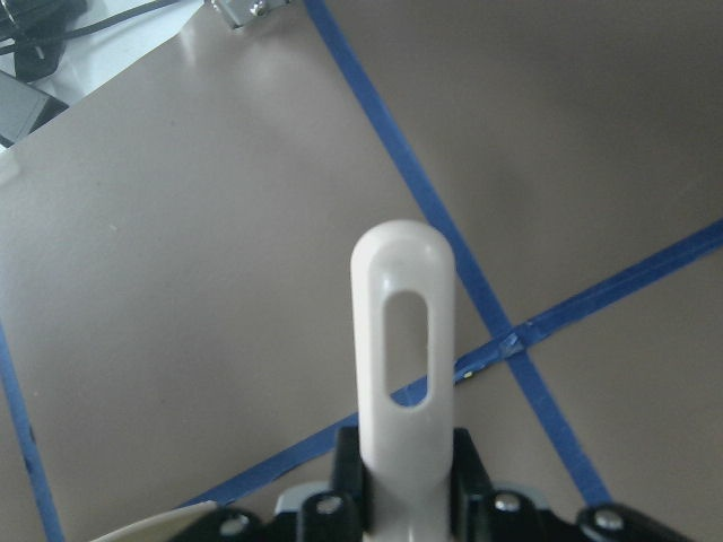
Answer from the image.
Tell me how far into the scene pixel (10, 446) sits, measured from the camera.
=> Approximately 281 mm.
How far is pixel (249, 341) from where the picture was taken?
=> That's 256 mm.
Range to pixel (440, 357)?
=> 132 mm or so.
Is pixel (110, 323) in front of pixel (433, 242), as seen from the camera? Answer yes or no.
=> no
